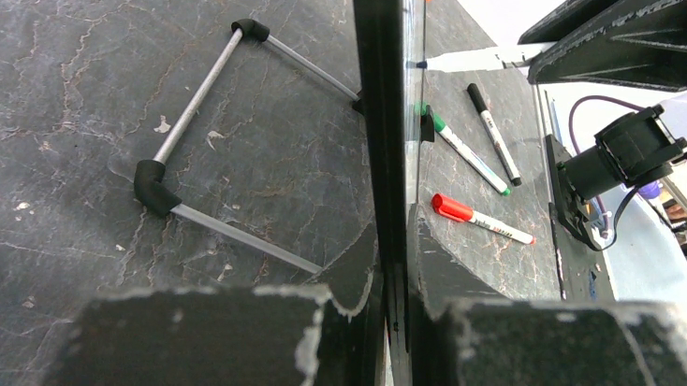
- Should the TCP slide left or right to align with the white marker near (499, 58)?
- Easy: right.
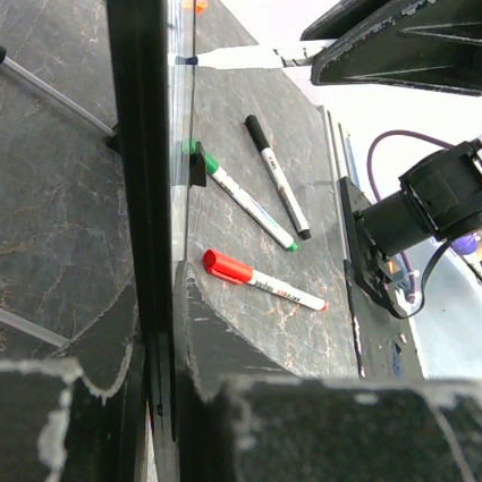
- Should the TCP slide left or right to align with the marker near (251, 121)?
- Easy: right.
